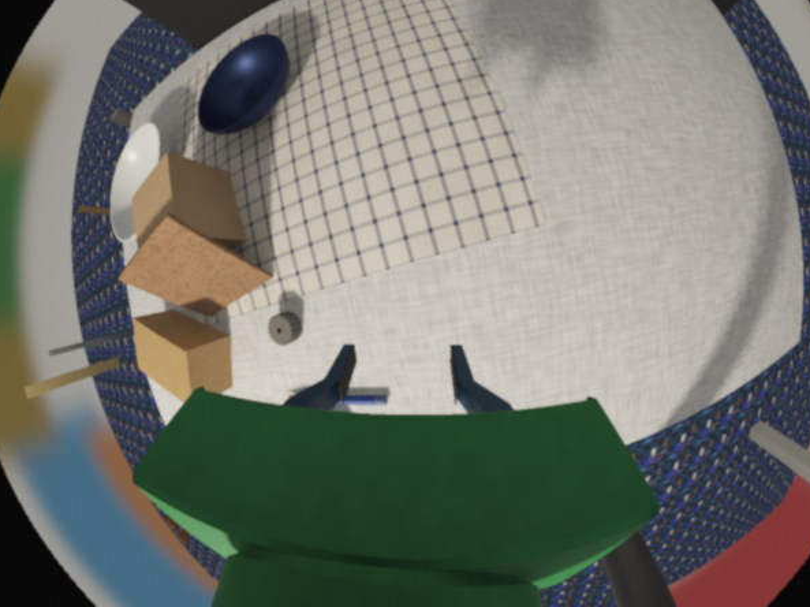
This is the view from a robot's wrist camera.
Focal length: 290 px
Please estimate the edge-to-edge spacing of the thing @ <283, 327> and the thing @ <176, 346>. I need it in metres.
0.080 meters.
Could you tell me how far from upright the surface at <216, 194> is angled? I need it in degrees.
0°.
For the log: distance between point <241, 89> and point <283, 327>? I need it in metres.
0.307 meters.
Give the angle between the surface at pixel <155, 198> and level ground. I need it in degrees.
0°.
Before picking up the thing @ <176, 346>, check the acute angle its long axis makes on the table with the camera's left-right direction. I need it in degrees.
10°.
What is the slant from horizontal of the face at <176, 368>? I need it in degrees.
0°.
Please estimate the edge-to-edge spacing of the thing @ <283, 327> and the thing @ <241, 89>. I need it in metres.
0.200 meters.
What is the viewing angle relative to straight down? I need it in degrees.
14°.
